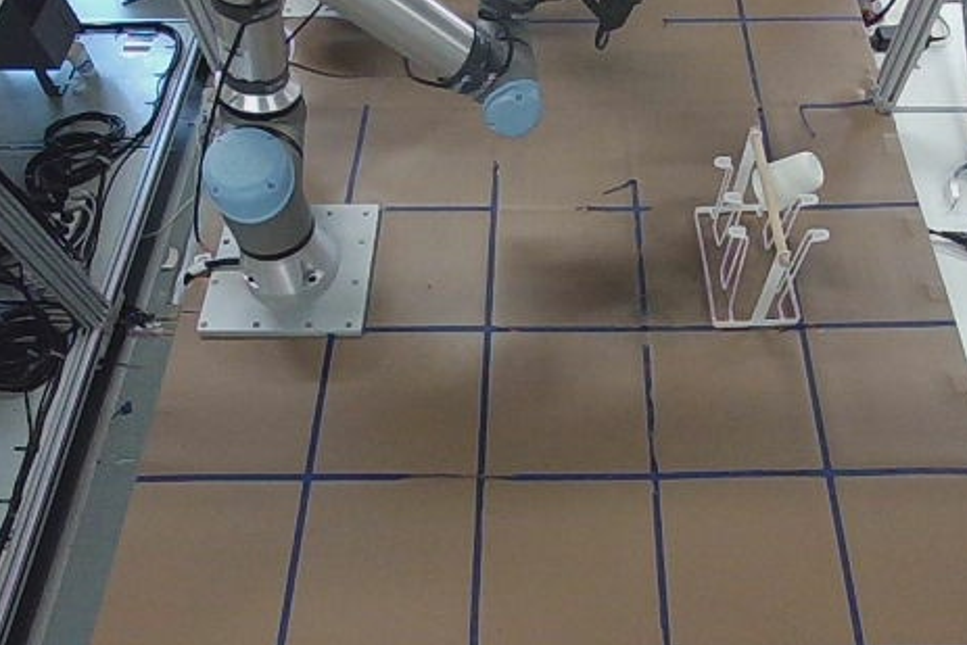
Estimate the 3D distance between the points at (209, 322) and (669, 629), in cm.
81.0
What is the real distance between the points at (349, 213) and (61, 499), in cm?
118.6
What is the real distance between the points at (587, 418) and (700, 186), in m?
0.476
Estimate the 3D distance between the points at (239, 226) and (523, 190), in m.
0.467
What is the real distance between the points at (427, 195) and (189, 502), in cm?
61.3
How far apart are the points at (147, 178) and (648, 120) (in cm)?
160.0
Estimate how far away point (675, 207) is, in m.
1.299
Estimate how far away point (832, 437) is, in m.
1.084
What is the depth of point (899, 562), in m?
0.998
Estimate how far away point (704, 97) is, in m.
1.428
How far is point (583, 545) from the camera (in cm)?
101.4
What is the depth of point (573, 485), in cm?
105.6
